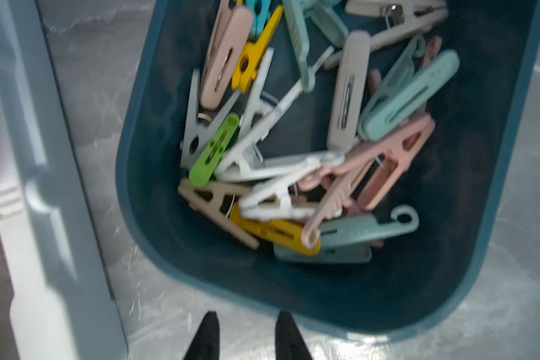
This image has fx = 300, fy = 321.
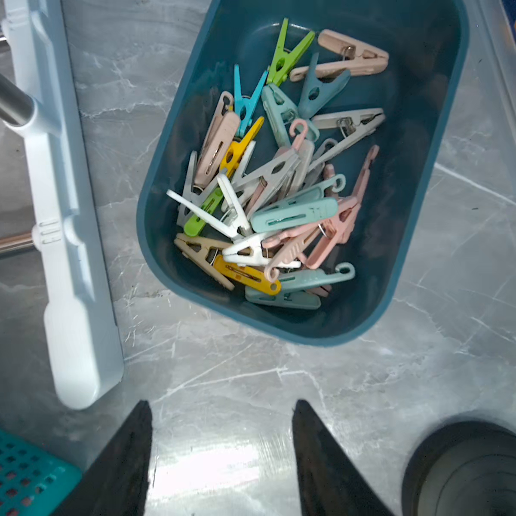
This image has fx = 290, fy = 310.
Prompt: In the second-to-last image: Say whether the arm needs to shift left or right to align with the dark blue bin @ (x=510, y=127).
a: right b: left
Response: a

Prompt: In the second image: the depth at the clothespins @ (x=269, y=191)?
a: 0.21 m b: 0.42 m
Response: a

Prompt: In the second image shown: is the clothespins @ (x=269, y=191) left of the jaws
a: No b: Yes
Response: a

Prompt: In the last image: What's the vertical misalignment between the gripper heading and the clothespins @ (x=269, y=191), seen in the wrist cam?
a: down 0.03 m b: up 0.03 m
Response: b

